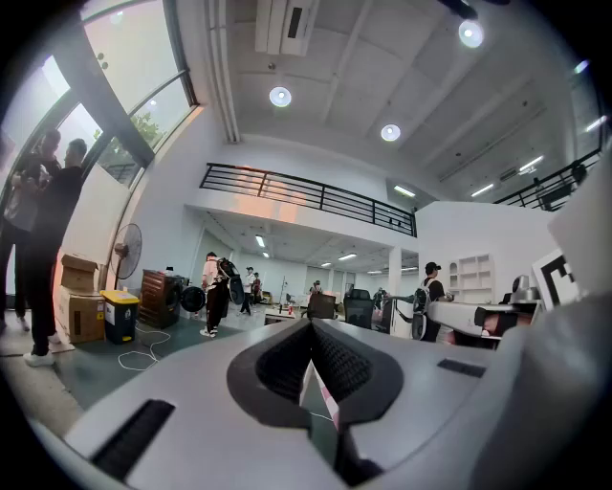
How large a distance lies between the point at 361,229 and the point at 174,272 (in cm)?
471.2

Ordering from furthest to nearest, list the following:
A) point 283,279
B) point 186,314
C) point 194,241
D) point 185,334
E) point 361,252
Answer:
point 283,279 > point 361,252 > point 194,241 > point 186,314 > point 185,334

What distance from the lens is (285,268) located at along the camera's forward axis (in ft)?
24.38

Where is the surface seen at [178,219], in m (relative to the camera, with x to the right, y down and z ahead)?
(-2.994, -0.651, 2.636)

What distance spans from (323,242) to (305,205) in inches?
62.22

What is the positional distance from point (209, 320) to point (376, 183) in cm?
553.1

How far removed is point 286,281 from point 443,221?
6.82 meters

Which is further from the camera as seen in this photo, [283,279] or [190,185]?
[283,279]

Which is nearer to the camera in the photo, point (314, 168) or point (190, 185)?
point (190, 185)

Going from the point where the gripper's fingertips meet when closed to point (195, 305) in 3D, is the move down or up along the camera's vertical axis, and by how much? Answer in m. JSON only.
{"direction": "down", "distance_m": 1.083}

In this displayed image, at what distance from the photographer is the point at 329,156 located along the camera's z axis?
157.21 inches

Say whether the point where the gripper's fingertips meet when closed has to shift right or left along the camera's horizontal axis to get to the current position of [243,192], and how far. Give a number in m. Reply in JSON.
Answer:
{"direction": "left", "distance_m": 1.624}

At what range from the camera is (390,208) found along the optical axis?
395.5 centimetres

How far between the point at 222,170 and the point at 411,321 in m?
5.60

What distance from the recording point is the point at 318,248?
527.1cm

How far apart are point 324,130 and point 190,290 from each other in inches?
221.18

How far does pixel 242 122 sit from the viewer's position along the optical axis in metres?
3.46

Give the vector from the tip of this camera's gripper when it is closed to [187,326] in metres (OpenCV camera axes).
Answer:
(-2.409, 1.518, 2.059)

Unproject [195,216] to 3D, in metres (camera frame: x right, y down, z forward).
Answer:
(-3.062, -0.845, 3.296)

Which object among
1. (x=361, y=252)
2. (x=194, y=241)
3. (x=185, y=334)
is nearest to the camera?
(x=185, y=334)

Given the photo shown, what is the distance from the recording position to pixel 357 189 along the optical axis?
3.96 m

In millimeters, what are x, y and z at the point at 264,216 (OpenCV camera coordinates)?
(-972, -684, 3061)

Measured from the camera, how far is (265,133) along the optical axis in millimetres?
3546

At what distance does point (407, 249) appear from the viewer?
3.60 metres

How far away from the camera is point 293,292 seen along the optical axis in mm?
7276

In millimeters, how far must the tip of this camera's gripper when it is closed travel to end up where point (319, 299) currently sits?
2694

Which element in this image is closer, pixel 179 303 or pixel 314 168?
pixel 179 303
